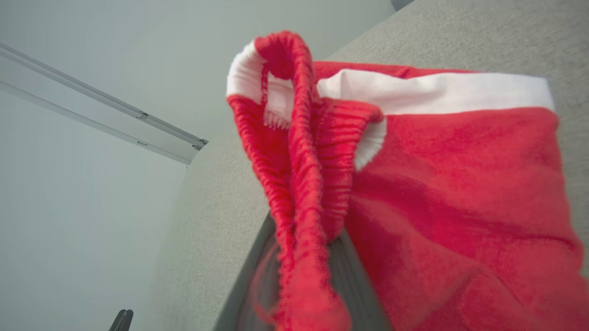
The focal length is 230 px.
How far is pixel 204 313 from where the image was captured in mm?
287

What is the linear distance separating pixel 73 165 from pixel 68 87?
24.9cm

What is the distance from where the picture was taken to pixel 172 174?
974 mm

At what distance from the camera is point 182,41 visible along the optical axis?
643mm

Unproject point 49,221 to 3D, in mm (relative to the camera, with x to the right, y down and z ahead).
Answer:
(-691, 165, 608)

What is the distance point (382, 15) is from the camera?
524 millimetres

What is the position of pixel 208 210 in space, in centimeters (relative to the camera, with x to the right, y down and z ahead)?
(-14.6, 8.0, 38.9)

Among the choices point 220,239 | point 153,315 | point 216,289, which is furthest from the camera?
point 153,315

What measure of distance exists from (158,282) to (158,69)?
2.133 feet

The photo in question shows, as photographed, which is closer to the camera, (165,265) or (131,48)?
(165,265)

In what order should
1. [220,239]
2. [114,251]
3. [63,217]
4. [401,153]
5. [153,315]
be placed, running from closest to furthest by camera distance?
[401,153]
[220,239]
[153,315]
[63,217]
[114,251]

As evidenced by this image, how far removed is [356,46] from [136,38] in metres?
0.666

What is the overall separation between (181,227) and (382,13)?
25.57 inches

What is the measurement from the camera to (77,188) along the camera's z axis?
0.709 m

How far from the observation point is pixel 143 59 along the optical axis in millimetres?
677

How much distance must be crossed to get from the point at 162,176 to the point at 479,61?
1.045 meters

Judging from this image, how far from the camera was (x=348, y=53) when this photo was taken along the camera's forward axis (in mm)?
322

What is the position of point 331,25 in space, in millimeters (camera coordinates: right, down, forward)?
(96, -347, 563)

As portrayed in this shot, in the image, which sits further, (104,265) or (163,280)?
(104,265)

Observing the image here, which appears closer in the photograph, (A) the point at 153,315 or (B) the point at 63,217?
(A) the point at 153,315

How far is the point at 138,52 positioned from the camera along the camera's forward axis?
2.202 feet

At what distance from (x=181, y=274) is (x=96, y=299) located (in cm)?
54.3

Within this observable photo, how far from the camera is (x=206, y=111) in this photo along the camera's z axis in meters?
0.909
